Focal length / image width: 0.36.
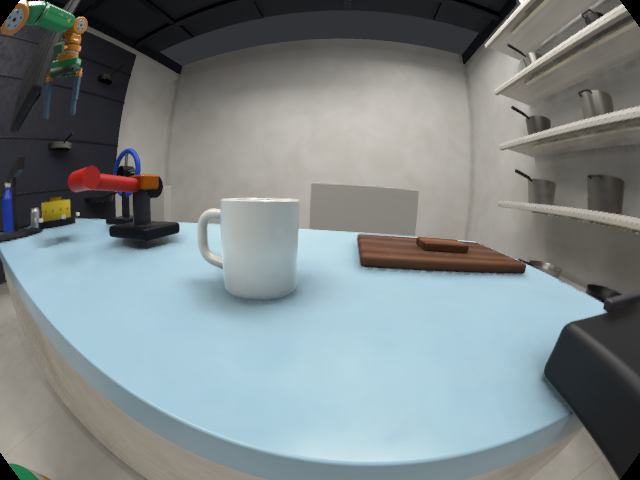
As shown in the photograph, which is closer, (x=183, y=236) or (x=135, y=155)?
(x=183, y=236)

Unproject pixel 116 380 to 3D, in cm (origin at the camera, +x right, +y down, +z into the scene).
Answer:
(-10.7, 7.4, 7.2)

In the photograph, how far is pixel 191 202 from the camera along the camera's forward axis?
270.3 centimetres

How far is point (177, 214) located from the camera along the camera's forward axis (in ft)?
9.079

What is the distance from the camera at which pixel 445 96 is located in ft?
6.739

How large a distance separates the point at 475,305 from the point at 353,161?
236.5 centimetres

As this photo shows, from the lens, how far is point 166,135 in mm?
2524

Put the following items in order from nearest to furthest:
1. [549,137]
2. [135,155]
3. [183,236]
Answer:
[183,236] → [135,155] → [549,137]

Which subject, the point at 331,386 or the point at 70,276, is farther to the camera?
the point at 70,276

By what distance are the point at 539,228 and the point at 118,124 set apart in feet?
12.939

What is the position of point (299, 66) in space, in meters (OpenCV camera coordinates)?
(-0.244, -2.064, 2.210)

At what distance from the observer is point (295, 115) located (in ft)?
7.676

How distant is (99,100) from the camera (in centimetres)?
123.7

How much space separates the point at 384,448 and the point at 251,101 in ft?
9.891

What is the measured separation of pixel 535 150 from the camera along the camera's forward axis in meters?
0.978

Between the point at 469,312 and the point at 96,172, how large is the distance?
50.3 cm

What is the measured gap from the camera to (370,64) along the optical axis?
2.103 meters

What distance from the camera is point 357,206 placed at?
910 mm

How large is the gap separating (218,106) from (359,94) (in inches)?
68.97

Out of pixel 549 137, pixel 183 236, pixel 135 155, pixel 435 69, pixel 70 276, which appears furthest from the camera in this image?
pixel 435 69

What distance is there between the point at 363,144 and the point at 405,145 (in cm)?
46.3

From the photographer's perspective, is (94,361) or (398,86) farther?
(398,86)

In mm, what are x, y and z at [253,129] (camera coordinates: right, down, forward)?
(-780, -1296, 2428)
